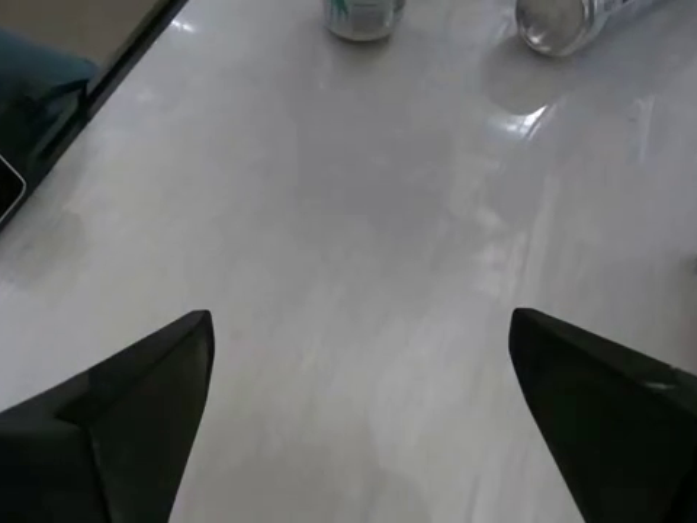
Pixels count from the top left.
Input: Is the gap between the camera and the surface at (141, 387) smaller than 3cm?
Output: no
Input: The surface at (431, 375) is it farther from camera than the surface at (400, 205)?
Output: no
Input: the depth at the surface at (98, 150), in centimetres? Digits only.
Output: 26.7
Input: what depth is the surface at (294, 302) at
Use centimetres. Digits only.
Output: 24.1
